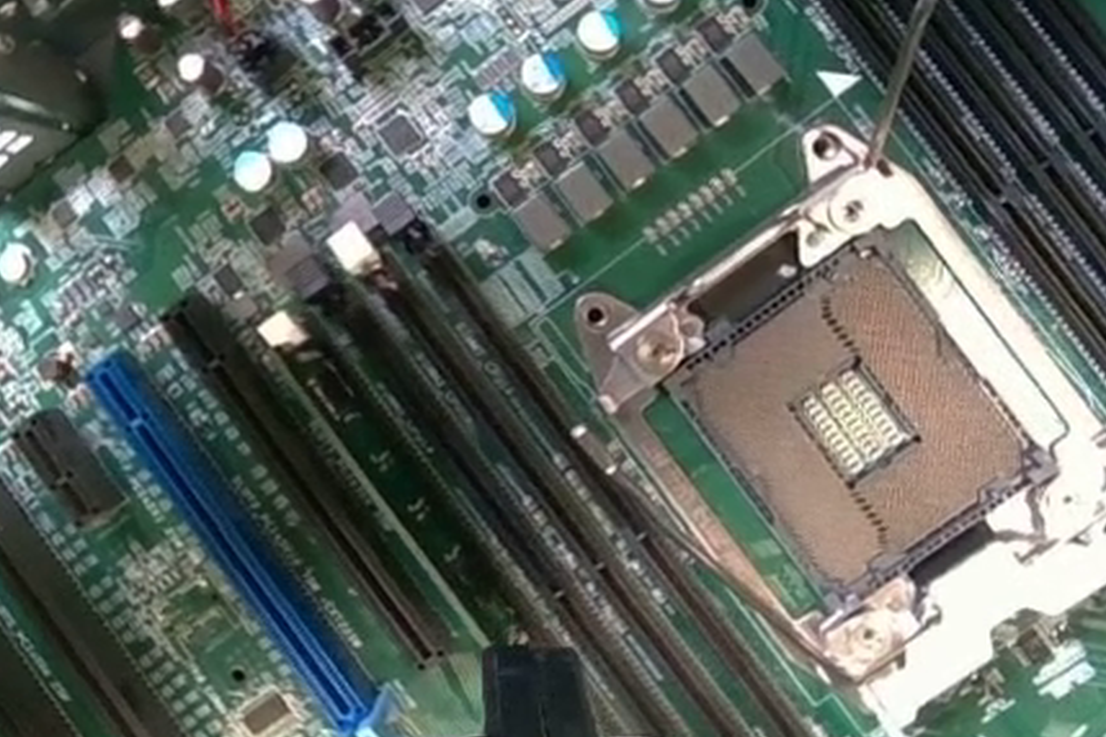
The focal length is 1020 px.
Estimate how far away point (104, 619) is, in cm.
22.0
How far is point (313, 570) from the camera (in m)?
0.215
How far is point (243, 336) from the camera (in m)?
0.215
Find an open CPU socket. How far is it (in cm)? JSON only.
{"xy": [859, 421], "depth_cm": 20.2}
